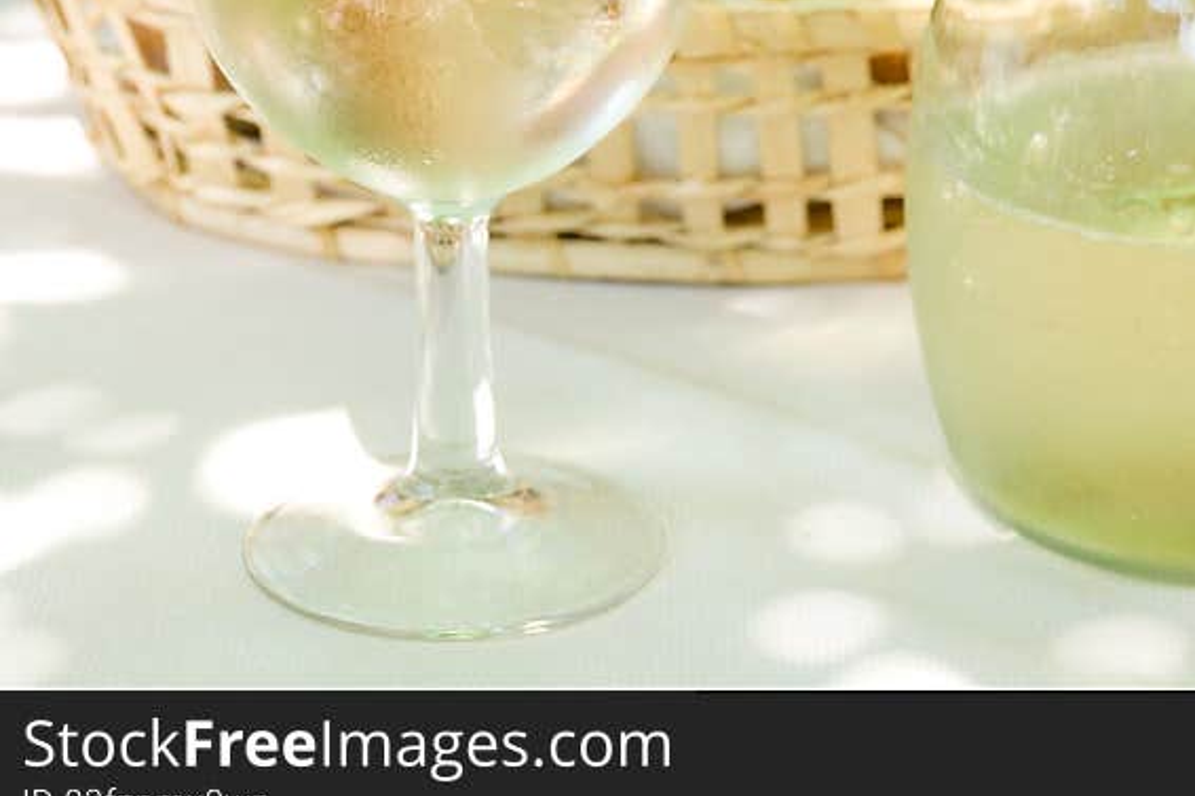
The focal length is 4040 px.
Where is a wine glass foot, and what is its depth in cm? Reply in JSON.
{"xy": [461, 556], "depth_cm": 67.2}
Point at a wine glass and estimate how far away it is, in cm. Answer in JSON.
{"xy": [446, 66], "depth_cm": 62.9}
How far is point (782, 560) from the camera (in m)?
0.68
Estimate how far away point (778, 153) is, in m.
0.78
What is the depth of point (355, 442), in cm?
72.2
